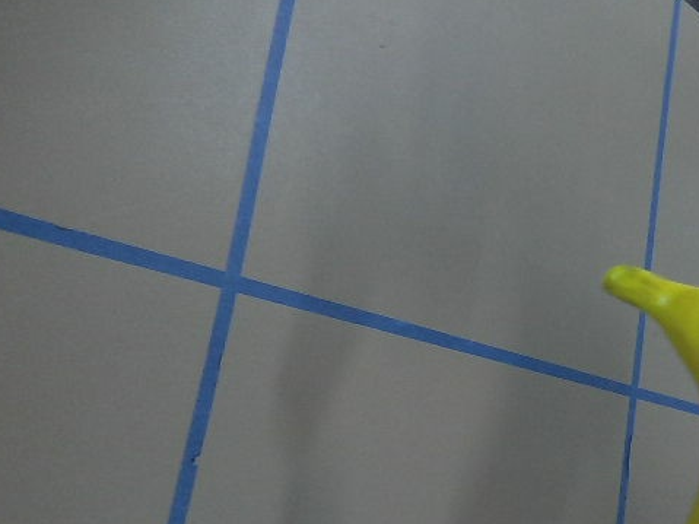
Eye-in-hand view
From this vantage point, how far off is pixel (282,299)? 41.2 centimetres.
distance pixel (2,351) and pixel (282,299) Best guess: 15.4 centimetres.
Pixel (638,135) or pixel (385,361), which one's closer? The closer one is pixel (385,361).
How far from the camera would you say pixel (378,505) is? Pixel (378,505) sits about 43.6 centimetres away.
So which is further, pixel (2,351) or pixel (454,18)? Pixel (454,18).
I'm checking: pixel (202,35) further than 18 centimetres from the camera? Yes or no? Yes
